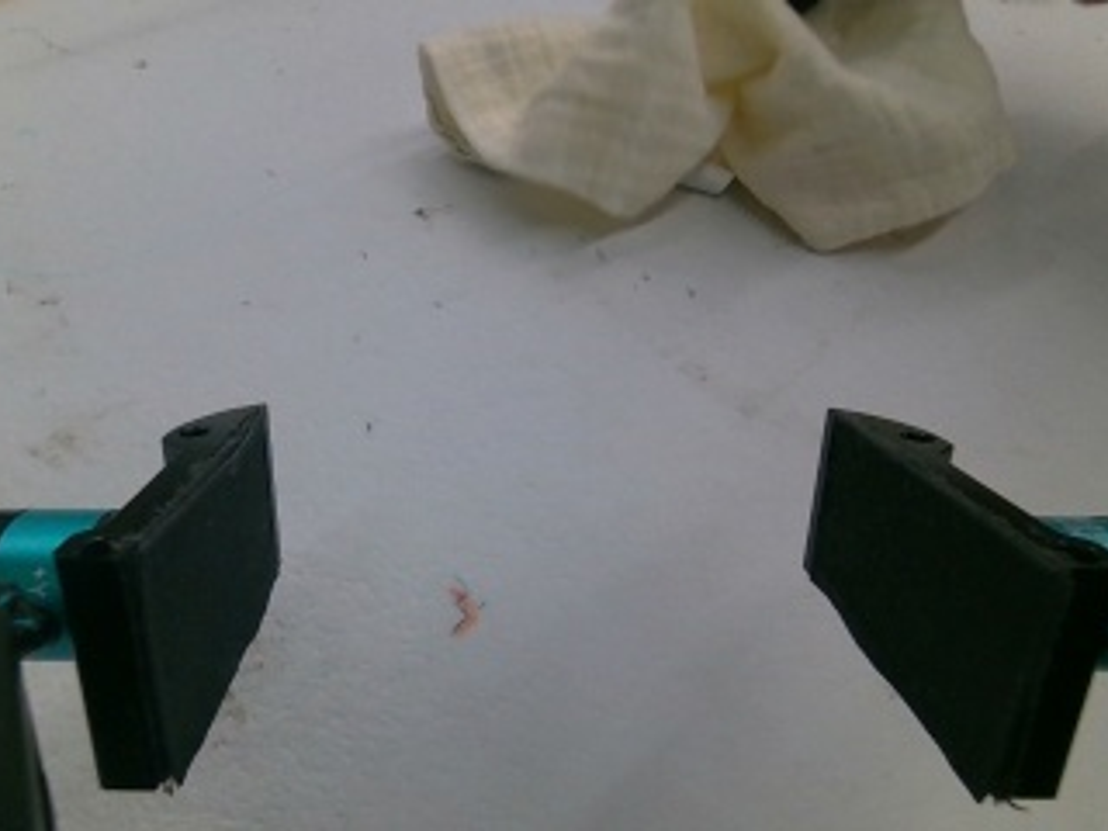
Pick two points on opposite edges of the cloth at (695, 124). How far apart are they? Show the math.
True size ≈ 18.5 cm
Edge pixels: (434, 124), (1005, 124)
Size in pixels = 1005 − 434 = 571 px
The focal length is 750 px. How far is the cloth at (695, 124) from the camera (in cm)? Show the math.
Depth = focal length × true size ÷ size in pixels = 750 × 18.5 ÷ 571 = 24.3 cm
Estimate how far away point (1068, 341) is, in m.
0.213
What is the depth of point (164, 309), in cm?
21.6
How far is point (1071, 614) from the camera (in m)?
0.064
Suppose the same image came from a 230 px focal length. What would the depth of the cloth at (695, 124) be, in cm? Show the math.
Depth = focal length × true size ÷ size in pixels = 230 × 18.5 ÷ 571 = 7.5 cm
